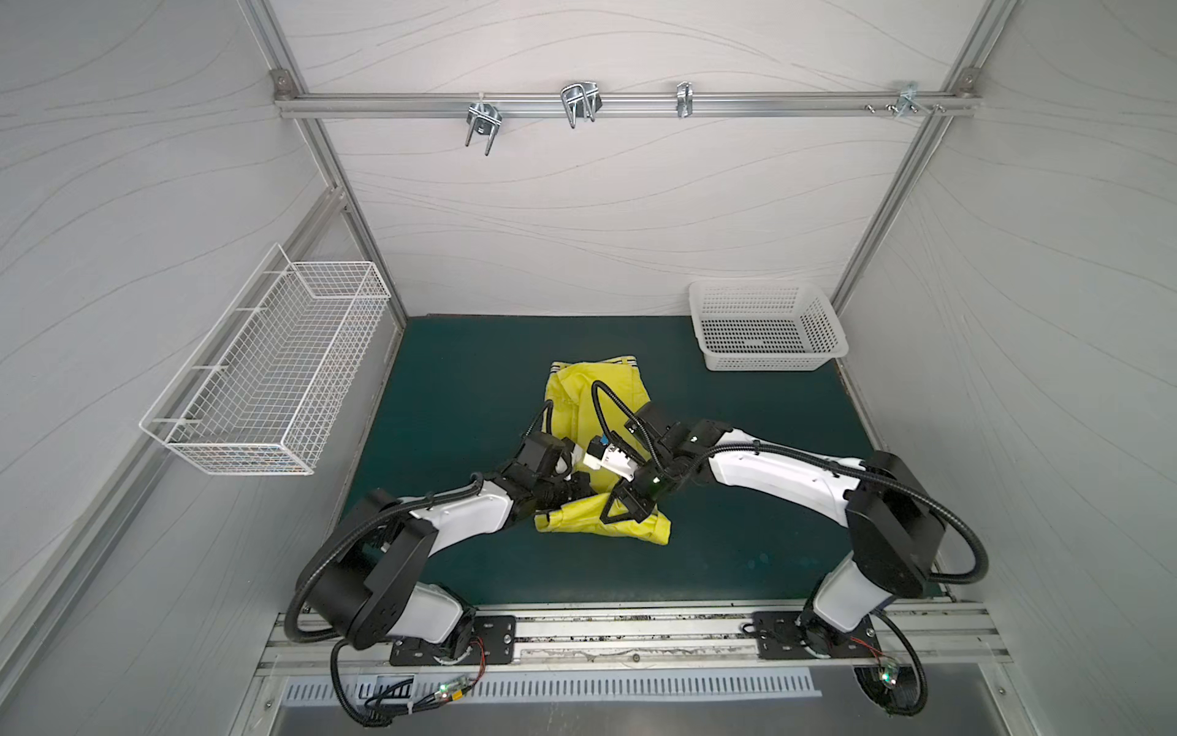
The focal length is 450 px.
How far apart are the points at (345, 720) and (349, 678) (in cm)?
5.5
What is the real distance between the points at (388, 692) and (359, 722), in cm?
5.7
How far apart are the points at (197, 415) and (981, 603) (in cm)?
127.5
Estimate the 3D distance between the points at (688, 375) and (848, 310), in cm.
48.9
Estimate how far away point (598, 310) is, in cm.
124.8
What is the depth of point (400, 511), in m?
0.49
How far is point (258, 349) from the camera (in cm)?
69.9
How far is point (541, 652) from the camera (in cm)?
74.4
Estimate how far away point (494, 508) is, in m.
0.60
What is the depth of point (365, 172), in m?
0.94
